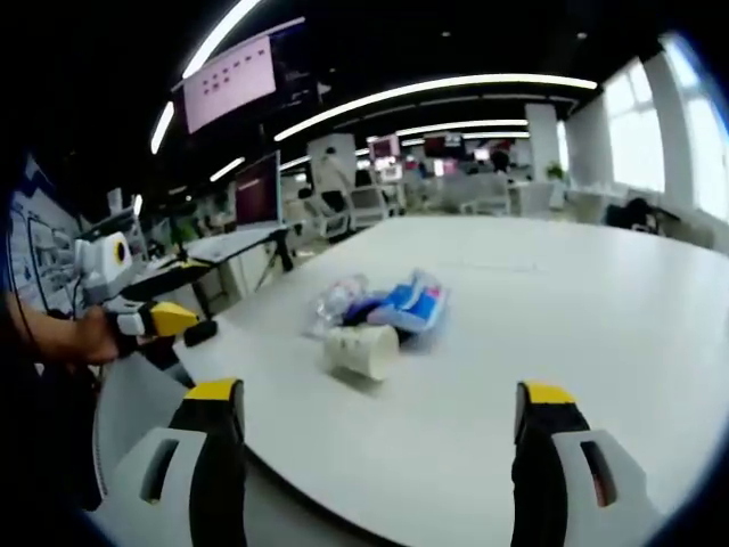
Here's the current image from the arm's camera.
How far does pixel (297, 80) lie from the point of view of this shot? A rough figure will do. Maybe 52 cm.
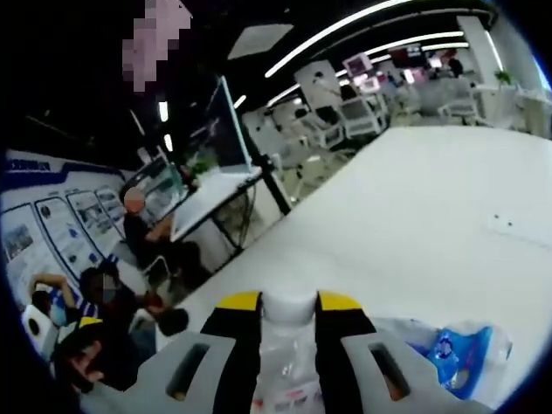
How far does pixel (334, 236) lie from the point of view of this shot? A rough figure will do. Maybe 34 cm.
